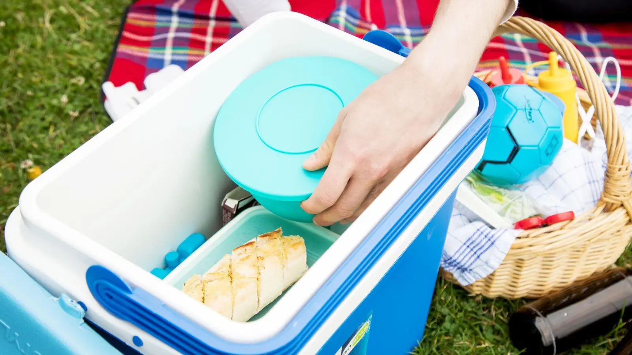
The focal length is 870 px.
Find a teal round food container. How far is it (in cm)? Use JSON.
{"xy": [284, 127], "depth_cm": 116.9}
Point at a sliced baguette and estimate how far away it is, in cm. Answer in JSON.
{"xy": [250, 276], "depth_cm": 107.2}
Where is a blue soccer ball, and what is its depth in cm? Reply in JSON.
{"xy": [522, 134], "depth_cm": 131.4}
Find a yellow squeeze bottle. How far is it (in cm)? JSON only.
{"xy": [562, 92], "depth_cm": 142.2}
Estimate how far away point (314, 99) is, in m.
1.191
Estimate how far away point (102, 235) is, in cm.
108.8
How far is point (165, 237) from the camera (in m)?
1.206
